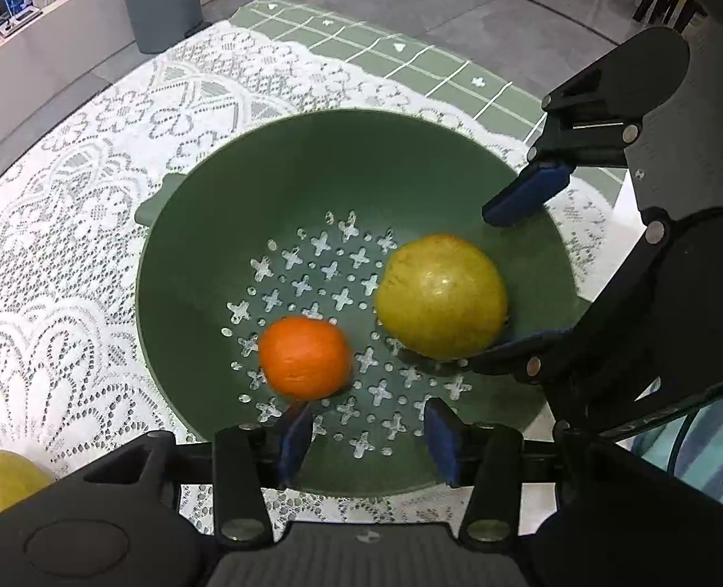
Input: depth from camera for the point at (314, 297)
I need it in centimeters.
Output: 25.6
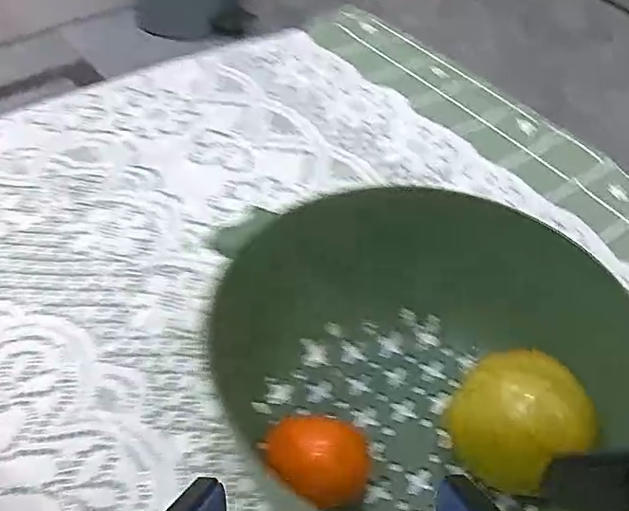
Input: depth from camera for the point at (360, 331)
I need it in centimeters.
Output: 37.9
